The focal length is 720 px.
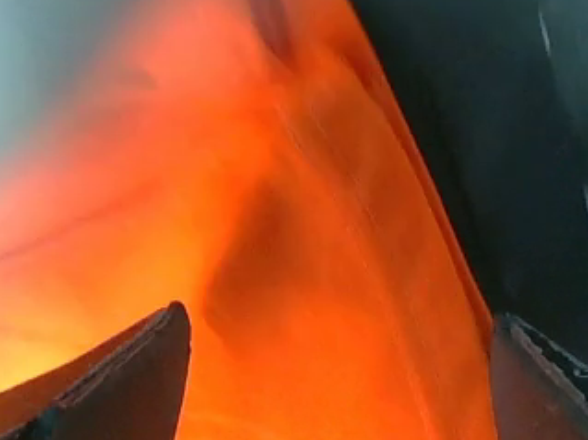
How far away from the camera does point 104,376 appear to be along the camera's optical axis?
0.11 meters

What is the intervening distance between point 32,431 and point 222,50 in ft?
0.33

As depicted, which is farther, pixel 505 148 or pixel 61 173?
pixel 61 173

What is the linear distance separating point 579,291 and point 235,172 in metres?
0.08

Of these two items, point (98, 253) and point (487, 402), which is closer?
point (487, 402)

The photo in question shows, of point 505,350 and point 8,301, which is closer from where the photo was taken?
point 505,350

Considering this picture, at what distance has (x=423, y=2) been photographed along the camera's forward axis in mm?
147

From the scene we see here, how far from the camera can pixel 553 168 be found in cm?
14.4

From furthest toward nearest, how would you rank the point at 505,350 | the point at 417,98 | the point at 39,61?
the point at 39,61
the point at 417,98
the point at 505,350

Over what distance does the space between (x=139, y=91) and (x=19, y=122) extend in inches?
1.37

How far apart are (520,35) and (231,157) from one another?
0.221 feet

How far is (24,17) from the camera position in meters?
0.18

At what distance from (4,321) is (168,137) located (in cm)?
6.8

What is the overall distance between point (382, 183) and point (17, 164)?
9.5 centimetres

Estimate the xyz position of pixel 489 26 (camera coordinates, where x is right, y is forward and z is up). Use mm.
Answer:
(39, 143, 39)

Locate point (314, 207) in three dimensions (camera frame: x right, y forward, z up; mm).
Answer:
(5, 158, 3)

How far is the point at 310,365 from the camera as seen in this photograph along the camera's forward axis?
0.17m

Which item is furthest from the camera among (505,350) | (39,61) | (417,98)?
(39,61)

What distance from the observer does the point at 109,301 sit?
18.1cm

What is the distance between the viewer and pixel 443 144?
15.1 cm

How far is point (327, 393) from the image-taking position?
0.548 ft

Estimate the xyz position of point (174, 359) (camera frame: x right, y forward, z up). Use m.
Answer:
(-0.023, 0.143, -0.027)

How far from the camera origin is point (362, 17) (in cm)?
15.2
